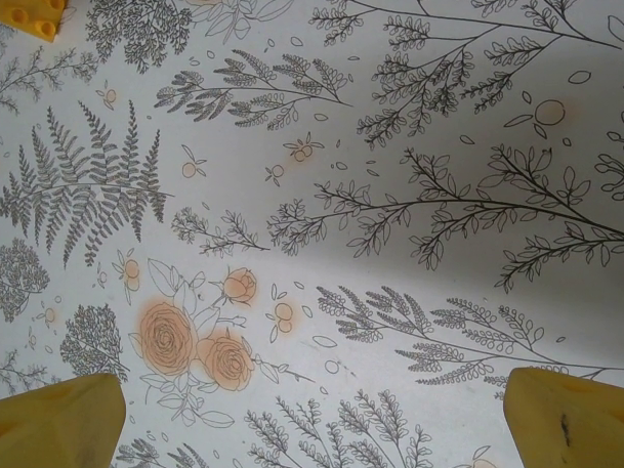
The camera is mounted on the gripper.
depth to the spot at <79, 317>:
0.242 m
distance camera to the spot at <310, 268>:
0.177 m
the spot at <437, 432> depth (from camera):
0.155 m
